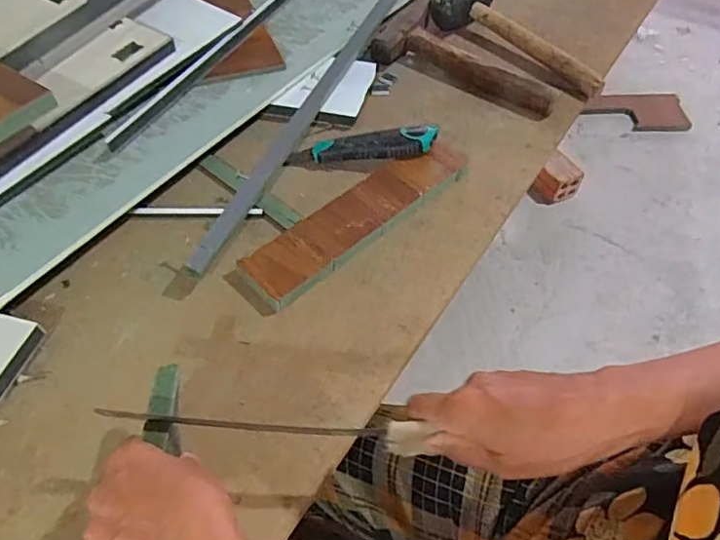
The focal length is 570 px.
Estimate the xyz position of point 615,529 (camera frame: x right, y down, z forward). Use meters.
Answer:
(0.144, 0.146, 0.320)

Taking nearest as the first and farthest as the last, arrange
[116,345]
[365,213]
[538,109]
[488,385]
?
[488,385] → [116,345] → [365,213] → [538,109]

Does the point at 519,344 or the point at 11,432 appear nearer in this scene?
the point at 11,432

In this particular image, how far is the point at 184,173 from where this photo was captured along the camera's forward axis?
59.4 centimetres

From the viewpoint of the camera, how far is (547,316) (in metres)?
1.146

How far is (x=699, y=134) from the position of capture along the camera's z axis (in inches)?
57.55

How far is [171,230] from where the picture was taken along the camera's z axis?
1.828 feet

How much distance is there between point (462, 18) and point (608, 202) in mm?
757

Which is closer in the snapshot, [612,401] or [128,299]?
[612,401]

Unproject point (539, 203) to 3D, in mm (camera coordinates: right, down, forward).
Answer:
(421, -157, 1334)

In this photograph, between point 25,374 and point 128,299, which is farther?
point 128,299

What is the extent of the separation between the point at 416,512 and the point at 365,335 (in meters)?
0.151

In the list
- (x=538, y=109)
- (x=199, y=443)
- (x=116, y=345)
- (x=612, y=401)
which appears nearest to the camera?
(x=612, y=401)

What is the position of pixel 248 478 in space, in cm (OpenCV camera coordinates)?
(-8.3, 15.5, 42.8)

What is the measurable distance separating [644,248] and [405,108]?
83.0cm

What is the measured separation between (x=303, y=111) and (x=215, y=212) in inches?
6.76

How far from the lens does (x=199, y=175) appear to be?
1.970ft

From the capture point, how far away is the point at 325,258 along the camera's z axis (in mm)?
530

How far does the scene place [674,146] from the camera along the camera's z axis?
1.448m

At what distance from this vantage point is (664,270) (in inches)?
48.18

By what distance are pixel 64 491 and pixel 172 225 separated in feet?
0.821

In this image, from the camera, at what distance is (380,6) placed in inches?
32.03

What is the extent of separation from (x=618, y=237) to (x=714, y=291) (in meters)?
0.222
